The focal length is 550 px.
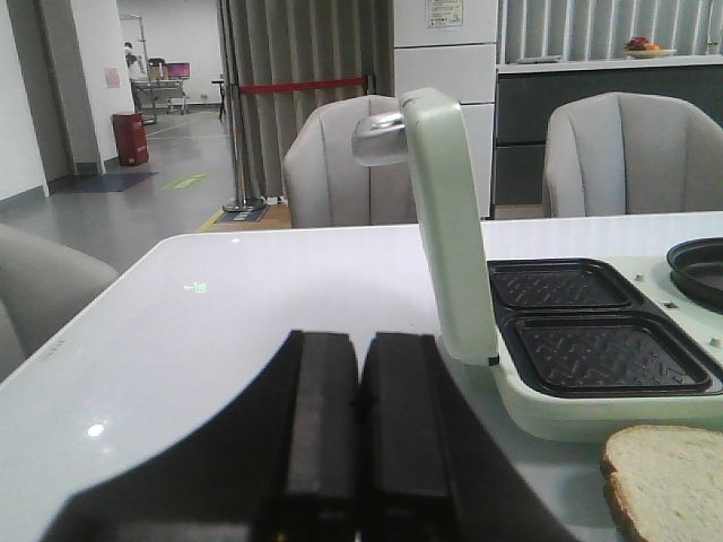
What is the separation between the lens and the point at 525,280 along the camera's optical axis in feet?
1.828

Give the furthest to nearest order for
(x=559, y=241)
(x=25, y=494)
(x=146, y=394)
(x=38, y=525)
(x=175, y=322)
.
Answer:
(x=559, y=241)
(x=175, y=322)
(x=146, y=394)
(x=25, y=494)
(x=38, y=525)

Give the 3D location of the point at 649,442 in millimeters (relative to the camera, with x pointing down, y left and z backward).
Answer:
(119, -173, -338)

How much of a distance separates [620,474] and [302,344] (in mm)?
280

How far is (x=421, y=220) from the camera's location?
361 mm

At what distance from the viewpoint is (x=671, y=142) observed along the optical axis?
4.398 feet

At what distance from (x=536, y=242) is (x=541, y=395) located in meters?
0.503

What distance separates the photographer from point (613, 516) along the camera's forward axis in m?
0.299

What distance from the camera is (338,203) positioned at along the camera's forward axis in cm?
165.3

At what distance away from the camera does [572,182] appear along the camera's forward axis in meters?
1.310

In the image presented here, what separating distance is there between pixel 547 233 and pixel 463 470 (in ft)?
2.752

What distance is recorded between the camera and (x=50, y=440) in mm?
437

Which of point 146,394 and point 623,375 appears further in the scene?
point 146,394

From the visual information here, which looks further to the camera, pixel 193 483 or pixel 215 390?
pixel 215 390

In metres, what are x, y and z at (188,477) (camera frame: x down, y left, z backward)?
(0.029, 0.022, -0.070)

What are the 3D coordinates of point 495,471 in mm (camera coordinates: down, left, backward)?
(31, -18, -77)

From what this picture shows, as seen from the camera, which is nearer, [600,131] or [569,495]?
[569,495]

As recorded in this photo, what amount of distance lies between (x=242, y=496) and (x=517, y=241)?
81.3cm

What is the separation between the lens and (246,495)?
0.067 m

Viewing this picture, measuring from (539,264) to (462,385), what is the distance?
0.180m

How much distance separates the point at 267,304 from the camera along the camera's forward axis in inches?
26.22

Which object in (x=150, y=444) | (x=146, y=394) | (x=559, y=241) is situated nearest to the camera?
(x=150, y=444)

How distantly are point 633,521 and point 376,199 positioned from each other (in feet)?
4.621
